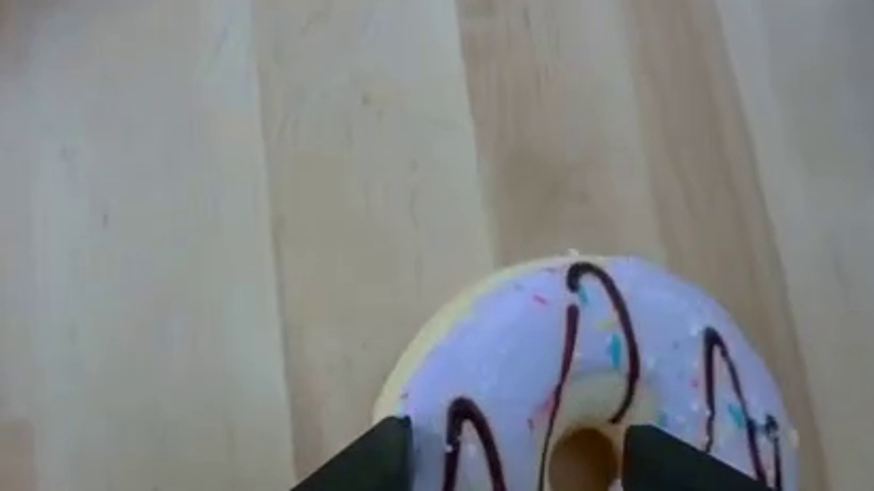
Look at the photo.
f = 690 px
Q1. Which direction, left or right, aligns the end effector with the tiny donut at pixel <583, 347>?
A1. Right.

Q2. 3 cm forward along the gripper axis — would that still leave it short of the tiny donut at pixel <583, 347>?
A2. no

